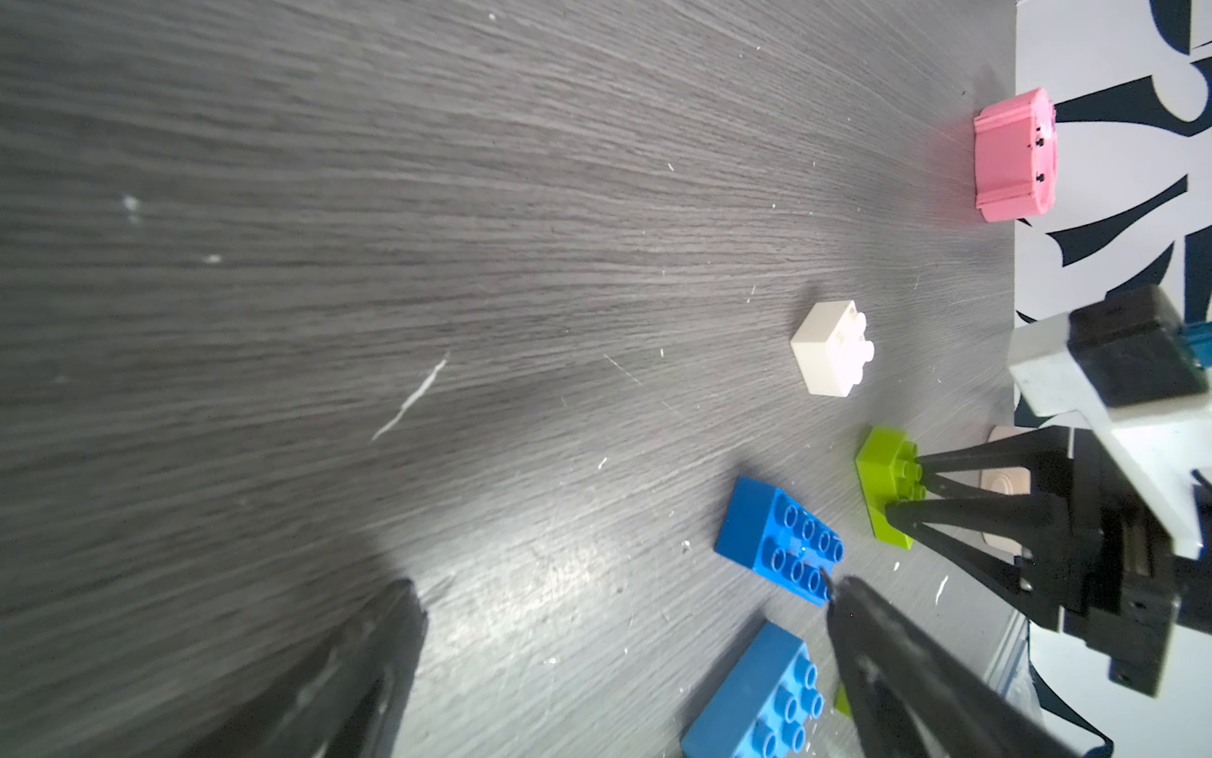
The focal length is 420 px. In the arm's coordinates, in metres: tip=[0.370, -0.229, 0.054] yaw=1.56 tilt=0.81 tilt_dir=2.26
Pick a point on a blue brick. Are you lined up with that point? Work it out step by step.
Blue brick: pixel (772, 535)
Going straight down, the gripper lands at: (541, 553)
Error right in the picture ~ 0.086 m
Error up in the picture ~ -0.009 m (as if seen from straight overhead; perspective puts the point's pixel above the landing spot)
Picture right, in the arm's axes = (cos(yaw), sin(yaw)) = (cos(1.56), sin(1.56)) = (0.011, 1.000)
Picture up, in the arm's axes = (-sin(yaw), cos(yaw)) = (-1.000, 0.011)
Move = error right * picture right + error up * picture up = 0.086 * (0.011, 1.000) + (-0.009) * (-1.000, 0.011) = (0.010, 0.086) m
New position = tip + move = (0.370, -0.229) + (0.010, 0.086) = (0.380, -0.143) m
Length of the move = sqrt(0.010**2 + 0.086**2) = 0.087 m
Lined up (within 0.02 m)? 0.087 >= 0.02, so no
